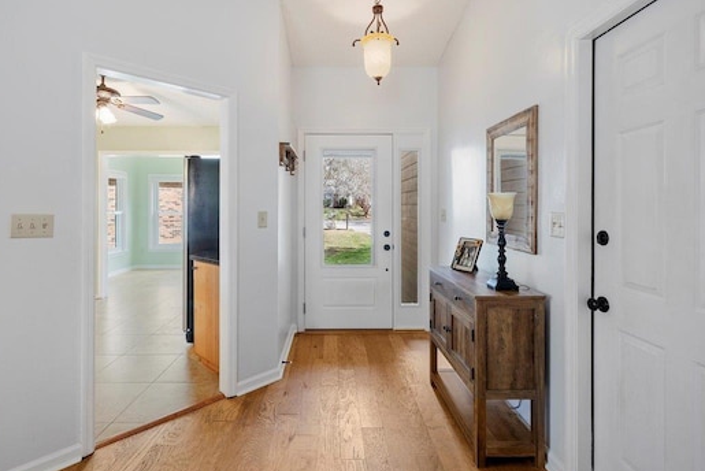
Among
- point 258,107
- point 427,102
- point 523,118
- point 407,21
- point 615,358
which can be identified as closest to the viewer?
point 615,358

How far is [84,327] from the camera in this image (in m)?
1.93

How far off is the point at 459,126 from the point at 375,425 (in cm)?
242

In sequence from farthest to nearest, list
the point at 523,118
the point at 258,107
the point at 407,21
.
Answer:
the point at 407,21, the point at 258,107, the point at 523,118

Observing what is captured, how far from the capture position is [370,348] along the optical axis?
366 centimetres

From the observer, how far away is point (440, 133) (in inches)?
157

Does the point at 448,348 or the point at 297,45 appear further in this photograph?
the point at 297,45

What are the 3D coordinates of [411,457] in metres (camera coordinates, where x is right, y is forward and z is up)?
(0.29, 2.06, -1.13)

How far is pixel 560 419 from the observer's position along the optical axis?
6.21 ft

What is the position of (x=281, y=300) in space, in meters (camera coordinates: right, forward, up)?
(-0.61, 3.28, -0.54)

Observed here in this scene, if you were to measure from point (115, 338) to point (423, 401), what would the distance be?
3021mm

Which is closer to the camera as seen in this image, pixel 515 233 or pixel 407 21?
pixel 515 233

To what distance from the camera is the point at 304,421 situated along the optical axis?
238 cm

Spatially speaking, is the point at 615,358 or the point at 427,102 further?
the point at 427,102

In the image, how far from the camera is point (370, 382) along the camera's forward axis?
293cm

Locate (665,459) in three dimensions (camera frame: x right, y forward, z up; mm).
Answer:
(1093, 1454, -778)

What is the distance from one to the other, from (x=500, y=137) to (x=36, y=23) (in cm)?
258

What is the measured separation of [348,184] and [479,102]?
5.37 feet

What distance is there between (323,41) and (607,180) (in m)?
2.78

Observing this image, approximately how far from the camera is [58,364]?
6.12ft

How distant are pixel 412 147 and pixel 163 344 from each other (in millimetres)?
3155

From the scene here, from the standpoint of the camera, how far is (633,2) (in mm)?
1381

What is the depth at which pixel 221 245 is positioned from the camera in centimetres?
262
